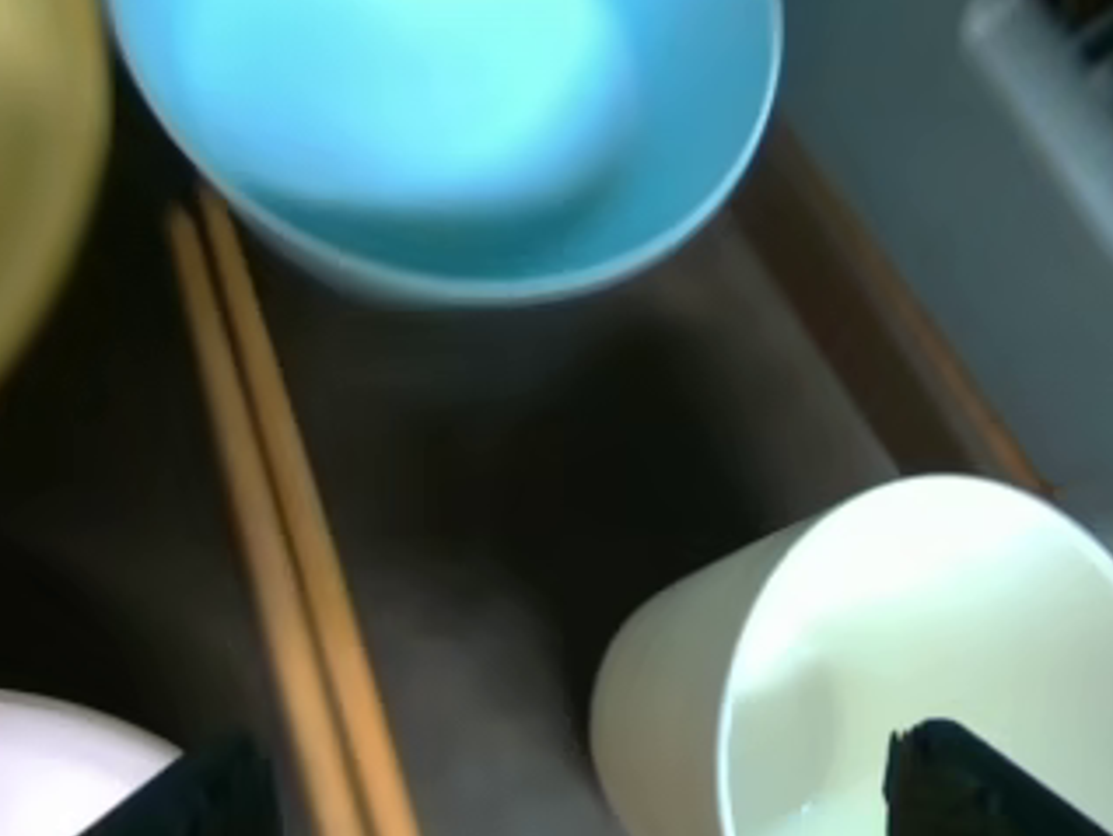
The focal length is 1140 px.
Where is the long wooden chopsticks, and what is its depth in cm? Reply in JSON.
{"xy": [278, 522], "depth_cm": 21.1}
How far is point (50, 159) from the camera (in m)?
0.20
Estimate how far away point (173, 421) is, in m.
0.21
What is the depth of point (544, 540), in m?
0.23
